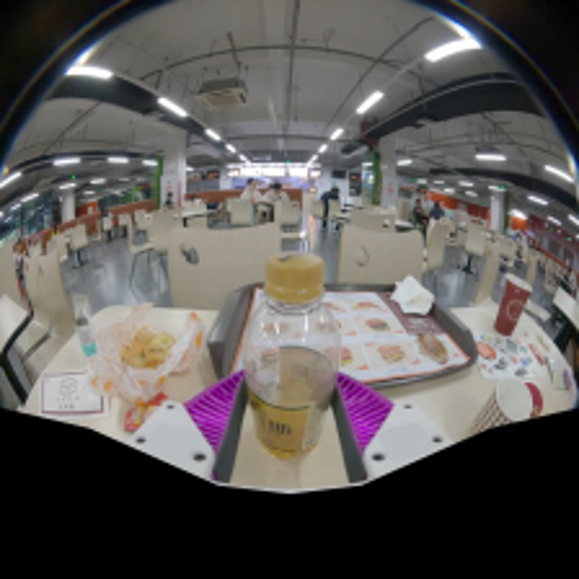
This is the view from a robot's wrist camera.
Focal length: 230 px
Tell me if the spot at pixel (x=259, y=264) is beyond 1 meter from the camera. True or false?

false

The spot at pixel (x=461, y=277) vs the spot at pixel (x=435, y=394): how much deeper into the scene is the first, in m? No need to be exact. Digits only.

2.8

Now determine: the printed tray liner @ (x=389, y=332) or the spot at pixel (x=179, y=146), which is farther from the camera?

spot at pixel (x=179, y=146)

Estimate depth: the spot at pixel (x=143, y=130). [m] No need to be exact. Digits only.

4.0

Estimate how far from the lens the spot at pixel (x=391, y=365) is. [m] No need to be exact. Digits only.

0.3

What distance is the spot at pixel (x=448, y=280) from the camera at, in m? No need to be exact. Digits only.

2.9

